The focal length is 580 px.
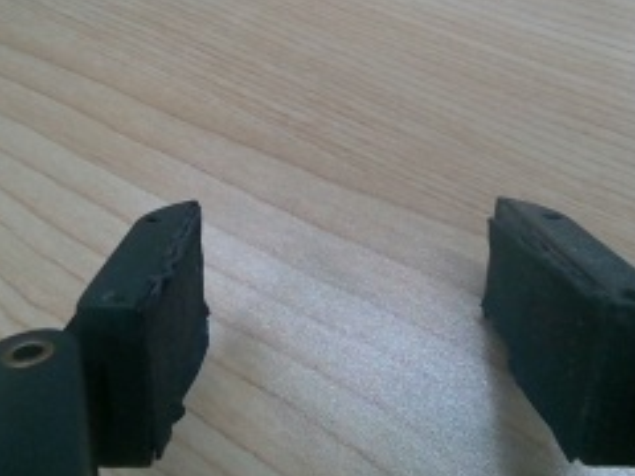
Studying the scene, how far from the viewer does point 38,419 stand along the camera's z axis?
55mm

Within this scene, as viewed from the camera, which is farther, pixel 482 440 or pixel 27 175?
pixel 27 175

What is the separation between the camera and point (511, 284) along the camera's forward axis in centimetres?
8.5

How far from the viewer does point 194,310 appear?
0.281 ft

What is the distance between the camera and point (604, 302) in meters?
0.067

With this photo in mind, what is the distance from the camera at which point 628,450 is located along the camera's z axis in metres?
0.073

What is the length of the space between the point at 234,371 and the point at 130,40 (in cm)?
10.5

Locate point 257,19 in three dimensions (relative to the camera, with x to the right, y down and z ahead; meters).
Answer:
(-0.017, -0.062, 0.160)

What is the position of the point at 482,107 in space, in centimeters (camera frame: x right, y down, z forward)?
(3.8, -3.1, 13.4)

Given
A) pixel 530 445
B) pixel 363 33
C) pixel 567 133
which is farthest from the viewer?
pixel 363 33

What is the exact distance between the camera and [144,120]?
146mm

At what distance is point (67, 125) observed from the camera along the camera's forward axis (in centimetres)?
14.9

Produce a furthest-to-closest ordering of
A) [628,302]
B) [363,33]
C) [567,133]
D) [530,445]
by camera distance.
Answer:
1. [363,33]
2. [567,133]
3. [530,445]
4. [628,302]

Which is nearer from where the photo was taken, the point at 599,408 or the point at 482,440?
the point at 599,408

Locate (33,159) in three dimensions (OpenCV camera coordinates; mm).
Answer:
(-73, -20, 144)

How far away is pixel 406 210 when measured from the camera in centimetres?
12.3

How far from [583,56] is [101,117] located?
0.122 metres

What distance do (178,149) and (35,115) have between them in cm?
4.6

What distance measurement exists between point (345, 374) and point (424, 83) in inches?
2.91

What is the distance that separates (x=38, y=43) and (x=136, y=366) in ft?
0.457

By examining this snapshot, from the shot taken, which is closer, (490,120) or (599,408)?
(599,408)

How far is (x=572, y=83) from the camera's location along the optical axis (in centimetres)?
13.4

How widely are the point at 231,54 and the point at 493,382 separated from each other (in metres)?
0.106
